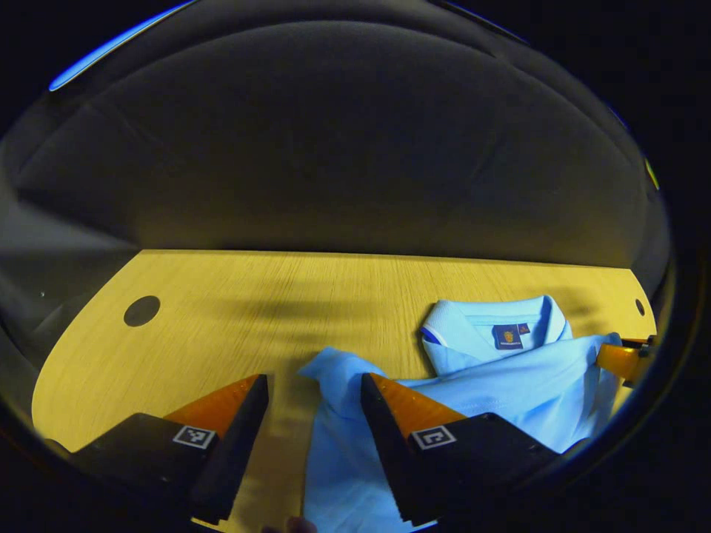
* **viewer distance to the point at [319, 283] (cm):** 23.3
* **the point at [312, 301] depth (cm):** 21.3
* **the point at [149, 349] or the point at [272, 272] farther away:** point at [272, 272]
* **sensor-to-point at [493, 354] distance (cm):** 16.2
* **distance camera to the collar seen at [495, 325] (cm):** 18.7
* **3D distance between the point at [247, 129] and the wooden table seen at [227, 296] (cm):** 18.0
* **depth gap the point at [290, 189] vs the point at [247, 129] (cm):** 5.4
